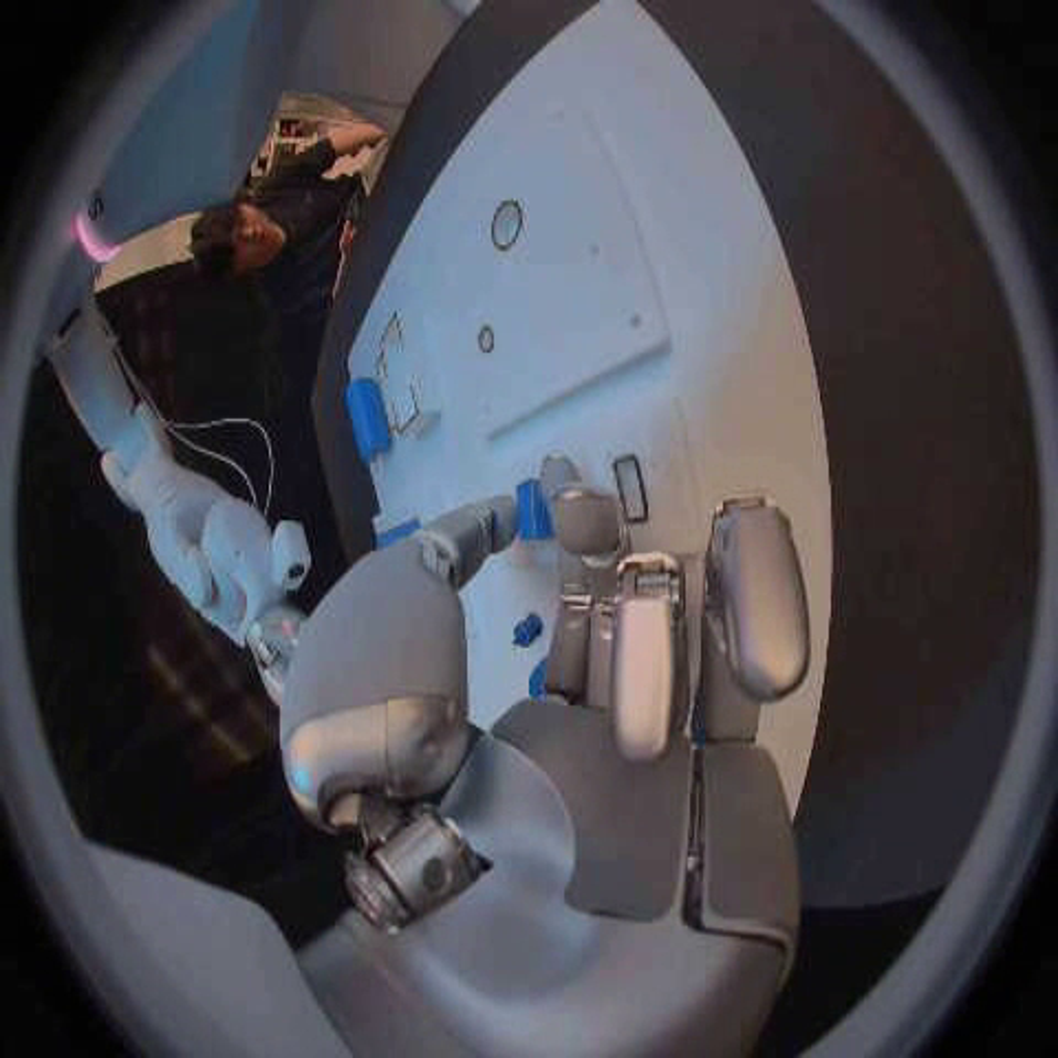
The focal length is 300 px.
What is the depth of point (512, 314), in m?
0.137
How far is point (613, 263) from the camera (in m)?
0.100
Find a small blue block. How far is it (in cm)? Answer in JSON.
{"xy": [364, 406], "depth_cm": 24.6}
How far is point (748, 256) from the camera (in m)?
0.073
